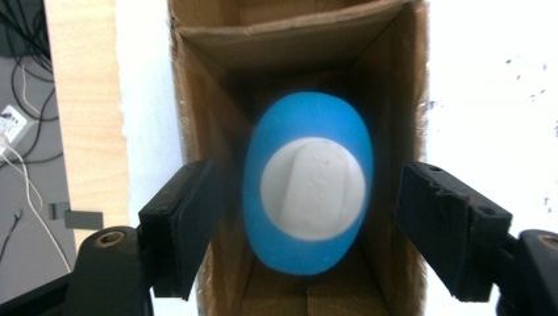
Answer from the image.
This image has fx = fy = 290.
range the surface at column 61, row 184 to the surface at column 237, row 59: 1165 mm
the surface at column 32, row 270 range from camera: 1071 mm
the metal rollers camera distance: not in this picture
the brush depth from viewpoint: not found
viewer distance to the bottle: 86 mm
